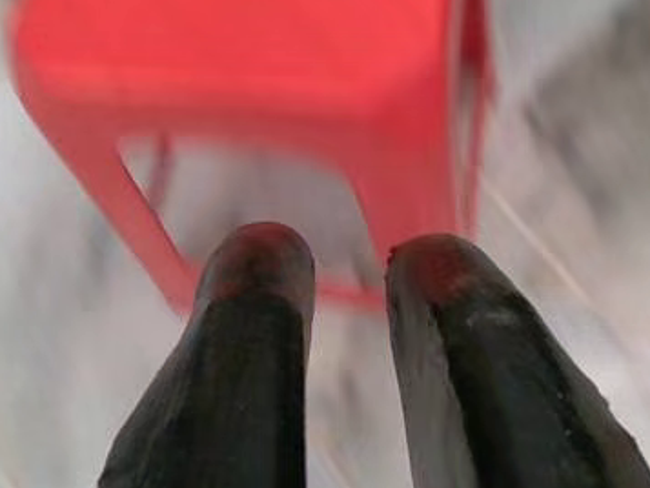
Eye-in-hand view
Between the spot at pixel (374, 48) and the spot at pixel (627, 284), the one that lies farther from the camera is the spot at pixel (627, 284).
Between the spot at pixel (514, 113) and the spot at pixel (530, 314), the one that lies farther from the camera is the spot at pixel (514, 113).
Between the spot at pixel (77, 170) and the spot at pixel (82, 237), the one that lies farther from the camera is the spot at pixel (82, 237).
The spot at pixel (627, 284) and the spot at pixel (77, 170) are 572 millimeters apart.
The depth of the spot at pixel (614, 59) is 864 millimeters.
